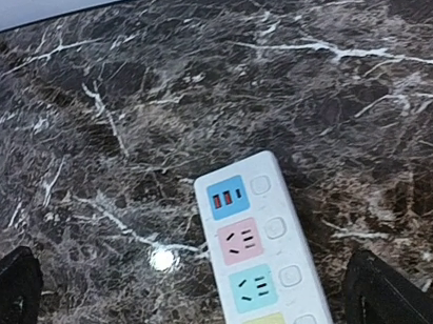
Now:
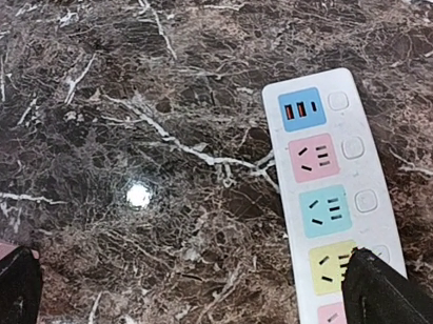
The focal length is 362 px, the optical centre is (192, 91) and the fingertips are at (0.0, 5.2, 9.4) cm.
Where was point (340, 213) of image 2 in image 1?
[266, 289]
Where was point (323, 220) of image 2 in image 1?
[252, 296]
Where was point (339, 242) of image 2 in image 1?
[268, 315]
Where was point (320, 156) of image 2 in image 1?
[246, 239]
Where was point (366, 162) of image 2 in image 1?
[288, 240]
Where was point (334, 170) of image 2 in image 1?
[259, 251]
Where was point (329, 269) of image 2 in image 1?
out of view
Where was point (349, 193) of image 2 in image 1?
[273, 270]
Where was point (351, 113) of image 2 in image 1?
[273, 194]
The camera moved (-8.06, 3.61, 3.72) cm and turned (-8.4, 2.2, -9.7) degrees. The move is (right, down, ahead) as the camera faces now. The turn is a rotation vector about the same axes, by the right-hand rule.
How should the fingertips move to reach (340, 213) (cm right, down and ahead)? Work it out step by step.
Same point in image 1: (266, 289)
Lens distortion: too large to triangulate
Estimated depth ≈ 23.1 cm
Right of the camera ≈ 10.4 cm
Down from the camera ≈ 8.6 cm
From the fingertips = (right, down, depth) − fingertips = (10.4, 8.6, 23.1) − (0.0, 5.2, 9.4) = (10.4, 3.4, 13.7) cm
Between the fingers? no
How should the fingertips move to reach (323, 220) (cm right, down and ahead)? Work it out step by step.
Same point in image 1: (252, 296)
Lens distortion: too large to triangulate
Estimated depth ≈ 23.3 cm
Right of the camera ≈ 9.3 cm
Down from the camera ≈ 9.1 cm
From the fingertips = (right, down, depth) − fingertips = (9.3, 9.1, 23.3) − (0.0, 5.2, 9.4) = (9.3, 3.9, 13.9) cm
Between the fingers? no
